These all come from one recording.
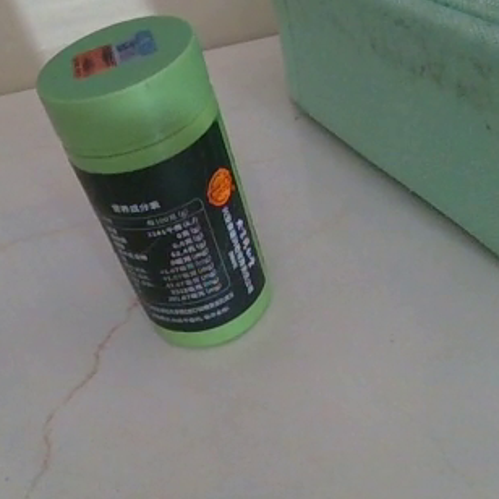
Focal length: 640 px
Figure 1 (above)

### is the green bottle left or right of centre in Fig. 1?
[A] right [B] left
B

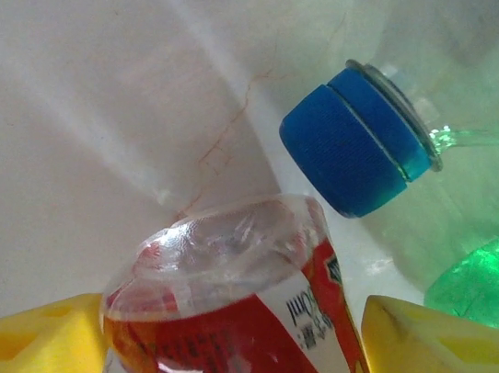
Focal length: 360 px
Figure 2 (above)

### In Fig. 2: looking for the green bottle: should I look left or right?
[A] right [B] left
A

